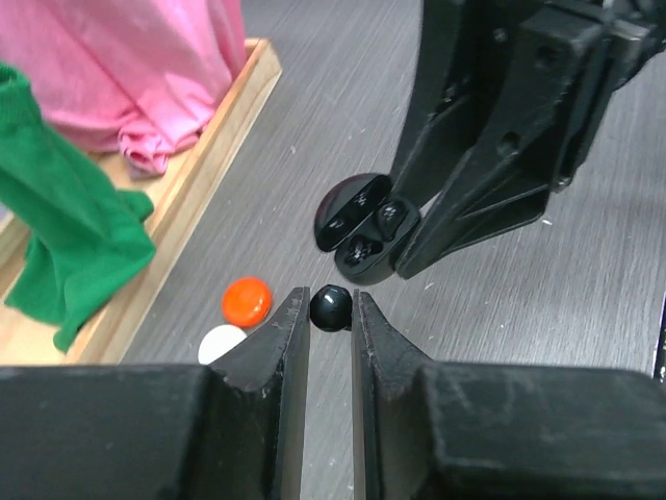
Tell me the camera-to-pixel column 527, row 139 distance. approx. 15.3 centimeters
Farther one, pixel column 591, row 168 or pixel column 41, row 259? pixel column 41, row 259
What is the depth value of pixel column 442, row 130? approx. 19.2 centimeters
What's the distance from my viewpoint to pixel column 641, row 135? approx. 39.3 centimeters
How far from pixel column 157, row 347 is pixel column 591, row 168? approx. 46.4 centimeters
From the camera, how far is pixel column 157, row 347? approx. 41.3 centimeters
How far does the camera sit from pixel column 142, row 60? approx. 50.9 centimeters
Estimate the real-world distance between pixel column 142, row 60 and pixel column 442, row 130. approx. 47.0 centimeters
